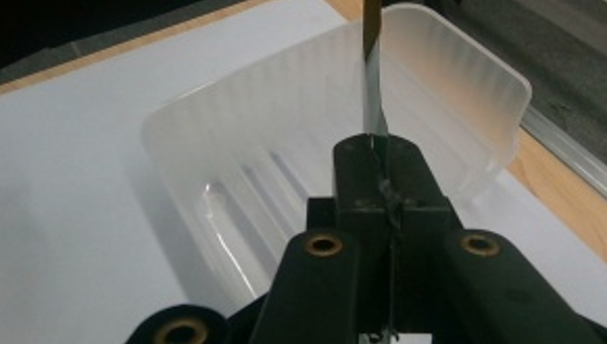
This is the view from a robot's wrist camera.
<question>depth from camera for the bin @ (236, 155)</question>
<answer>14.2 inches</answer>
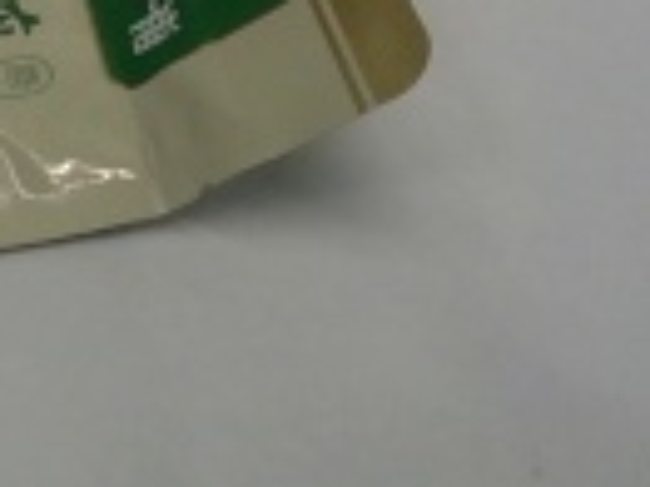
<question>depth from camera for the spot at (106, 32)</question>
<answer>7.7 inches</answer>
